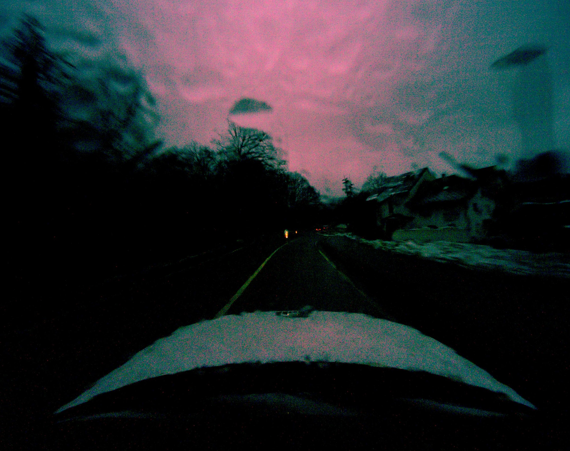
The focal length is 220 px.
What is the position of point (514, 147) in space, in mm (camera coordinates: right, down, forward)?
(5120, -1694, 4709)

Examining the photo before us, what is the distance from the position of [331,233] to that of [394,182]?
56.7 ft

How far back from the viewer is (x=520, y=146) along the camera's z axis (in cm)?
467

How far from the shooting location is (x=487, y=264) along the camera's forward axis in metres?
7.21

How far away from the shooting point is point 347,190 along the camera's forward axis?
5871 cm

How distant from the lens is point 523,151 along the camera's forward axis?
4649mm

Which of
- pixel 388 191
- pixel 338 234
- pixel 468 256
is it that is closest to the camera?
pixel 468 256

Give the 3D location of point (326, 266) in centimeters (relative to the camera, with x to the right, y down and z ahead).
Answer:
(171, 155, 845)

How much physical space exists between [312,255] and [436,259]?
5.55 metres

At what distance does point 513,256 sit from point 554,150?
4.58m

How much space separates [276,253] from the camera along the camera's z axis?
45.7 ft

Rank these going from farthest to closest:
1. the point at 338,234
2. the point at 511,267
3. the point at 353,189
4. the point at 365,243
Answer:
1. the point at 353,189
2. the point at 338,234
3. the point at 365,243
4. the point at 511,267

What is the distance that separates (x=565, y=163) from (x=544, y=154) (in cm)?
38

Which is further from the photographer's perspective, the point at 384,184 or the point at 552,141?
the point at 384,184

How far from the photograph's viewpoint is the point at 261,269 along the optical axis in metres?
8.57

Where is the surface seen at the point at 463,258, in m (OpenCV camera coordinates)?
(7.09, 1.26, 8.41)

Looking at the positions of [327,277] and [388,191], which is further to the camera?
[388,191]

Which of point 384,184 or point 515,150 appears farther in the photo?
point 384,184

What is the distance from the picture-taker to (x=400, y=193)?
33.8 meters

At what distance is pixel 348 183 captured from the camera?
57.8 meters

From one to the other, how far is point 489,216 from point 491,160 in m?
34.5

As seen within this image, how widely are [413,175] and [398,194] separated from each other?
234 inches

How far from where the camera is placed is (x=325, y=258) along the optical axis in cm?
1104
